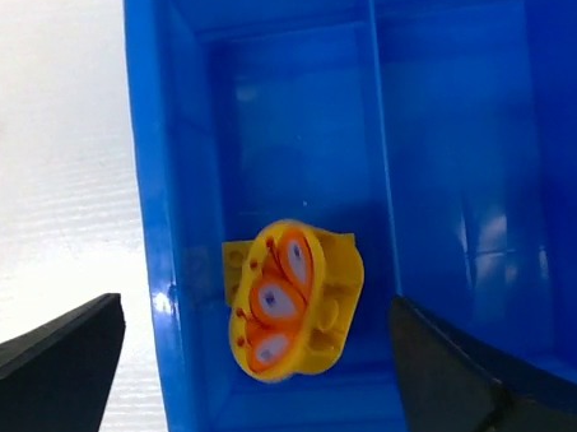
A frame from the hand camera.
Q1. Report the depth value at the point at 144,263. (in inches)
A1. approximately 10.4 in

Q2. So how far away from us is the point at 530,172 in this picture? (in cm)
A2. approximately 25.0 cm

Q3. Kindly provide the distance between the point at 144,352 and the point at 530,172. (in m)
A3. approximately 0.218 m

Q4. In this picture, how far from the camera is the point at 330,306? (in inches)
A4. approximately 8.0 in

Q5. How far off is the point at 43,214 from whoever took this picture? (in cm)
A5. approximately 26.8 cm

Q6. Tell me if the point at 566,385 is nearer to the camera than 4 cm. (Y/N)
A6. N

